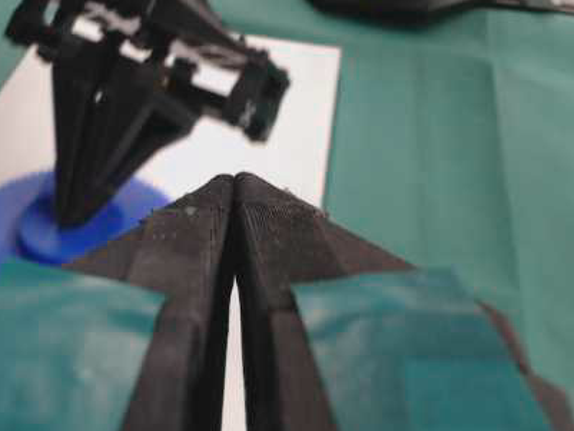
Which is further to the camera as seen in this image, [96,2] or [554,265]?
[554,265]

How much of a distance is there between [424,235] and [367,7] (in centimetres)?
27.1

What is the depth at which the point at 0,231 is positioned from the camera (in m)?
0.481

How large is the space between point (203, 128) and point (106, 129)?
0.601 feet

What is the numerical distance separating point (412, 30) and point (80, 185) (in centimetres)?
39.4

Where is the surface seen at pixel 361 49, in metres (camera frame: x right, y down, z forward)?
(0.058, -0.130, 0.714)

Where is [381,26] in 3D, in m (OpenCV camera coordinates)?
(0.077, -0.155, 0.748)

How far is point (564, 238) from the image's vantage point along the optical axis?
56.2cm

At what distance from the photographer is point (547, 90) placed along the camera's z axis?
2.283 ft

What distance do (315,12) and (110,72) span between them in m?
0.357

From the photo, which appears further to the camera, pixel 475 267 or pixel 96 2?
pixel 475 267

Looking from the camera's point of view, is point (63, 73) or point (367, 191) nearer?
point (63, 73)

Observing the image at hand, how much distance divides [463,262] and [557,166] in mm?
130

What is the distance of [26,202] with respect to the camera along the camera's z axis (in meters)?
0.499

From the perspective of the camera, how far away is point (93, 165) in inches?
16.98

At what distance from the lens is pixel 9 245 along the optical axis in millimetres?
474

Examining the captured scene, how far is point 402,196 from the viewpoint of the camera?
573 mm

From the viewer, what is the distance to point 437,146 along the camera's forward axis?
62.1 centimetres

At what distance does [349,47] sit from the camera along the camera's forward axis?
2.341ft

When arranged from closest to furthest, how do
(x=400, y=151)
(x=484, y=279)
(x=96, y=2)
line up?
(x=96, y=2)
(x=484, y=279)
(x=400, y=151)

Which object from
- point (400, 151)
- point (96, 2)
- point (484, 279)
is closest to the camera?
point (96, 2)

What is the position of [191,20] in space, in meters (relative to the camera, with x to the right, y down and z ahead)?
(-0.044, -0.089, 0.411)

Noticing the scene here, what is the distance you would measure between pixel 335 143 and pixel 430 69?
0.134 m
